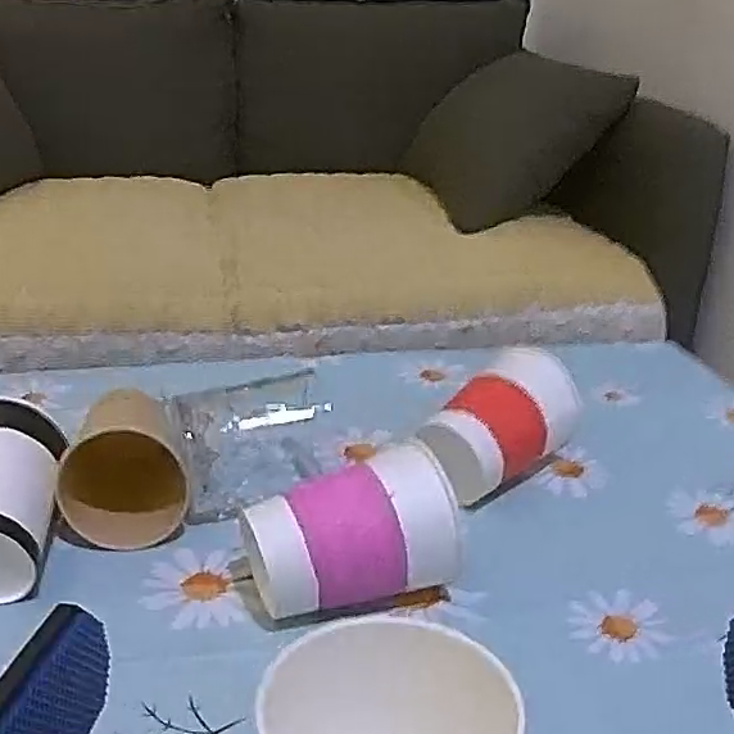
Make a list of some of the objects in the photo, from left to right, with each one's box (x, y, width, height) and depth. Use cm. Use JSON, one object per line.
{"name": "brown paper cup", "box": [56, 388, 134, 164], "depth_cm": 41.0}
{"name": "white red paper cup", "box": [240, 443, 223, 177], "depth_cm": 35.1}
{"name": "dark gray pillow", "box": [402, 51, 237, 181], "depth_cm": 111.9}
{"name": "white red paper cup", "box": [417, 348, 166, 159], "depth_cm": 46.4}

